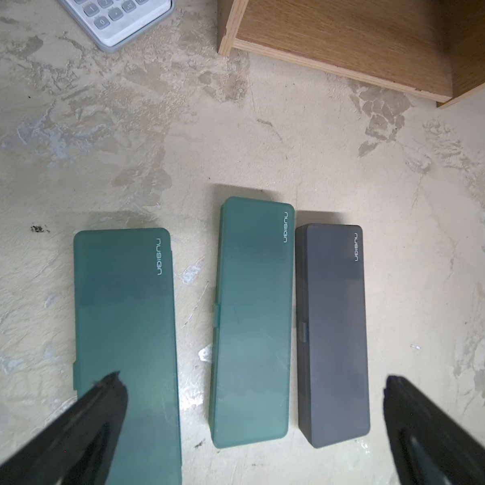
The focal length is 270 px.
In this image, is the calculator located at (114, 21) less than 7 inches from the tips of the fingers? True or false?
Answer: False.
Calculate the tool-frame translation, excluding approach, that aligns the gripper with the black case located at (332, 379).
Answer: Right: 2.8 inches, down: 5.6 inches.
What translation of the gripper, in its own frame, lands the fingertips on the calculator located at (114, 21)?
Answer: Left: 4.6 inches, up: 5.3 inches, forward: 8.4 inches.
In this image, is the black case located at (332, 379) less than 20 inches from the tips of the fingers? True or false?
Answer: True.
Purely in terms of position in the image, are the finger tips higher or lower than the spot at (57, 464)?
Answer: Higher.
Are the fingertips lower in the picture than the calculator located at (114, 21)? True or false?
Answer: True.
